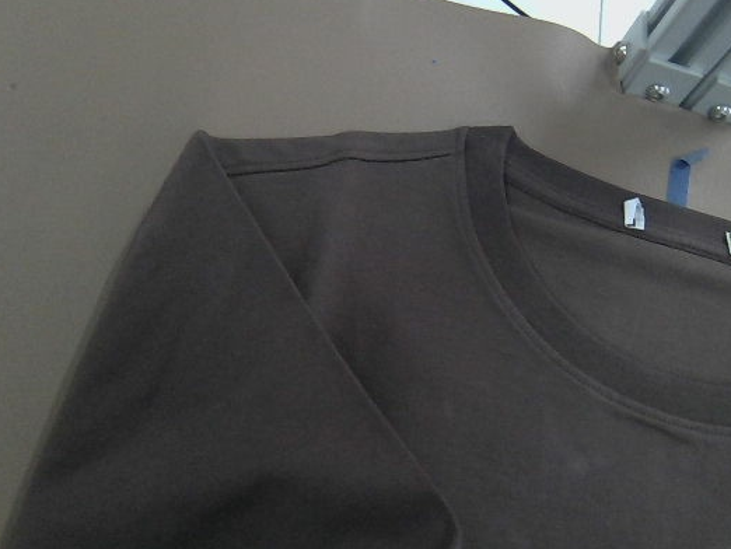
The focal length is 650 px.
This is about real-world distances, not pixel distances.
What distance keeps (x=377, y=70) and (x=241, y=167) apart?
80 millimetres

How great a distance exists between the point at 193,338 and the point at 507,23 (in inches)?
8.47

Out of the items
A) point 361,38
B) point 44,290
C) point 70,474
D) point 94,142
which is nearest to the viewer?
point 70,474

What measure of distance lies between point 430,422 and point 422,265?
0.06 meters

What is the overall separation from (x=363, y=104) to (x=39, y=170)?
5.11 inches

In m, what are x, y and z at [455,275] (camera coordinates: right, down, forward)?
(0.035, 0.000, 0.254)

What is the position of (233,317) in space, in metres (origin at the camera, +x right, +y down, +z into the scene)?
(-0.047, 0.015, 0.232)

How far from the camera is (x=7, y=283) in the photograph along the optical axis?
0.22 meters

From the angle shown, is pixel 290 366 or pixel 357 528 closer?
pixel 357 528

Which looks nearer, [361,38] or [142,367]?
[142,367]

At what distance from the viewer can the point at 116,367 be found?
8.54 inches

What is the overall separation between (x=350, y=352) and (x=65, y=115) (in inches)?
5.65

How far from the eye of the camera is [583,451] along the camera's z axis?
23.0 centimetres

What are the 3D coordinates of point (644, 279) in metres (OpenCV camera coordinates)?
(0.117, 0.002, 0.268)

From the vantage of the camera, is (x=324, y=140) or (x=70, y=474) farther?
(x=324, y=140)

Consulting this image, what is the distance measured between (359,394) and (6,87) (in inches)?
7.09

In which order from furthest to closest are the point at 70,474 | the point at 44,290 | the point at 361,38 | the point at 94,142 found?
1. the point at 361,38
2. the point at 94,142
3. the point at 44,290
4. the point at 70,474

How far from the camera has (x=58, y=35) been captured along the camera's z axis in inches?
10.74

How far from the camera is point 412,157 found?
27.6 centimetres

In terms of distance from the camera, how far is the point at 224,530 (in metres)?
0.20

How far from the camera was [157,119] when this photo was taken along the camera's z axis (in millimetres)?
263

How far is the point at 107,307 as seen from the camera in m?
0.23

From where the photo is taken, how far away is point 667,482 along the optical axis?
230mm
